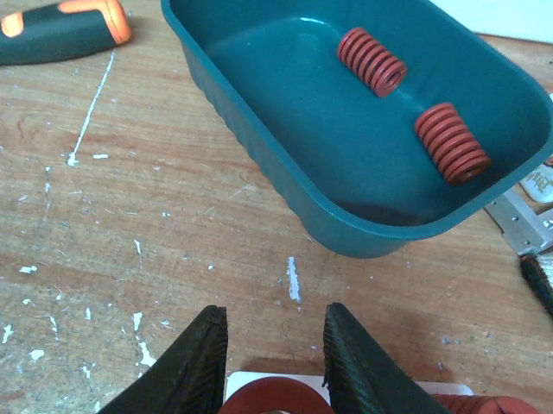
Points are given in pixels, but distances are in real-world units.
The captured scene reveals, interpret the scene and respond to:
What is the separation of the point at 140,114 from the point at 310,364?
0.21 meters

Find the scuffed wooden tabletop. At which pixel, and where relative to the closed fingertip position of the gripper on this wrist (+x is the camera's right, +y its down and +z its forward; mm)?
(130, 241), offset (-89, -11, 109)

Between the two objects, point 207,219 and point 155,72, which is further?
point 155,72

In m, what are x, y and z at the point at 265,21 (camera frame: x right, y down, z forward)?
(-0.007, -0.163, 0.295)

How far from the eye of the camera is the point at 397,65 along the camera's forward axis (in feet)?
0.82

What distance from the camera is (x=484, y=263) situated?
0.21m

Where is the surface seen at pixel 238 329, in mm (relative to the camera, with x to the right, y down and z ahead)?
(-19, 68, 185)

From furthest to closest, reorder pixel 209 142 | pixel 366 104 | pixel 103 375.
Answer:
pixel 366 104, pixel 209 142, pixel 103 375

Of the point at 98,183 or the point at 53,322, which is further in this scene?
the point at 98,183

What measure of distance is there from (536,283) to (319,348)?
0.451 ft

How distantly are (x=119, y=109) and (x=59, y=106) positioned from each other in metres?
0.05

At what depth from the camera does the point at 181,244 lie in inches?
8.12

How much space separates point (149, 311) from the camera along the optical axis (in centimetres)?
18.6

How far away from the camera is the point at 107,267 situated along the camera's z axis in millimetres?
197

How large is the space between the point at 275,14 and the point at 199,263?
23.0 cm

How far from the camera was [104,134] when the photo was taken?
0.24 meters

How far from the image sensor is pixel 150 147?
0.24 m

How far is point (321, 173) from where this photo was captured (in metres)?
0.23
